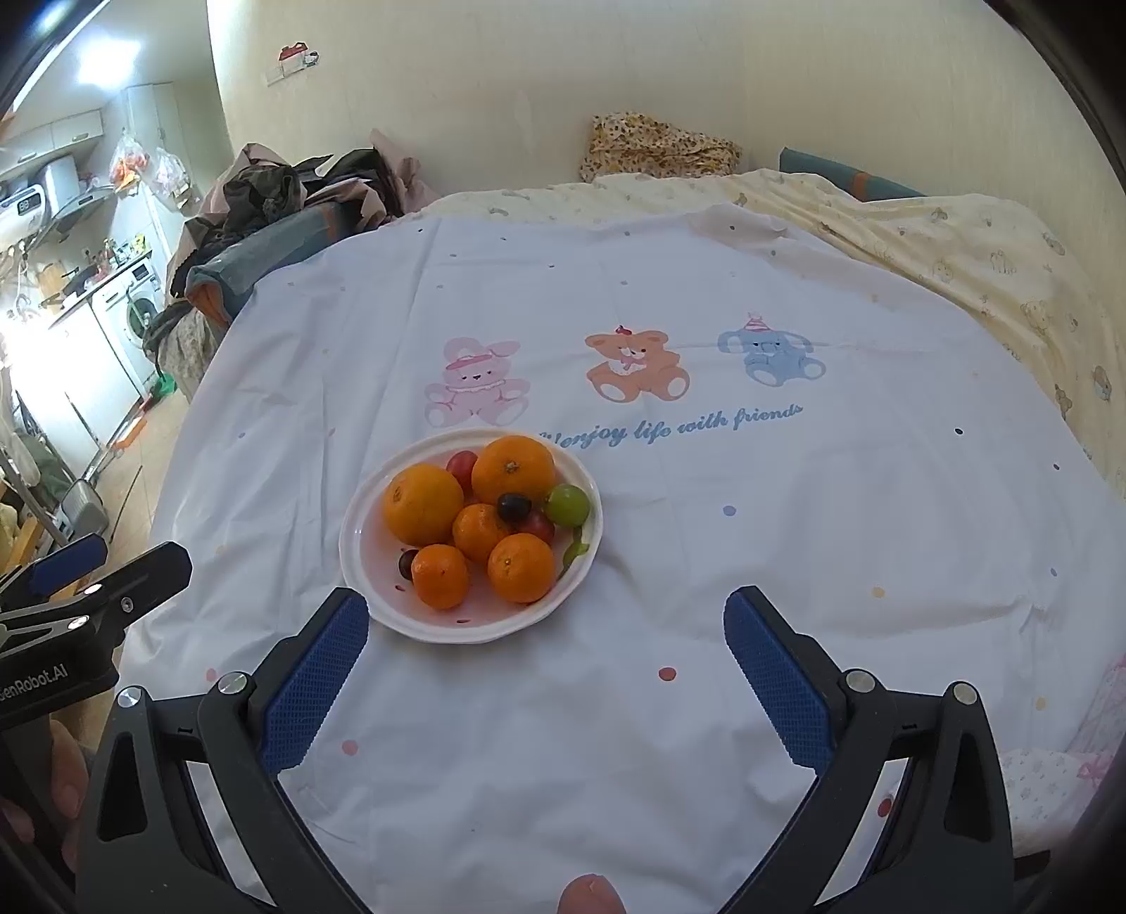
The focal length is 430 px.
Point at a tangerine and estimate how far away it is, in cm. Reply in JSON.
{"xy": [440, 572], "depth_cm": 26.5}
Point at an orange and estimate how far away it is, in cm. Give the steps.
Pixel: (521, 563)
Edge pixels: (521, 533), (521, 603)
Apparent span = 603 - 533 = 70 px
Real span ≈ 4.5 cm
Depth = focal length · real span / apparent span = 430 · 4.5 / 70 = 27.6 cm
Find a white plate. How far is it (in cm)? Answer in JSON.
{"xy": [369, 550], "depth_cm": 30.7}
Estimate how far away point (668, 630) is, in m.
0.250
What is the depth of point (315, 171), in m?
1.055
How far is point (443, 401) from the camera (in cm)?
43.6
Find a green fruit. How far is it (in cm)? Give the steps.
Pixel: (568, 505)
Edge pixels: (546, 498), (589, 512)
Apparent span = √((589 - 546)² + (512 - 498)²) = 45 px
Real span ≈ 3.1 cm
Depth = focal length · real span / apparent span = 430 · 3.1 / 45 = 29.6 cm
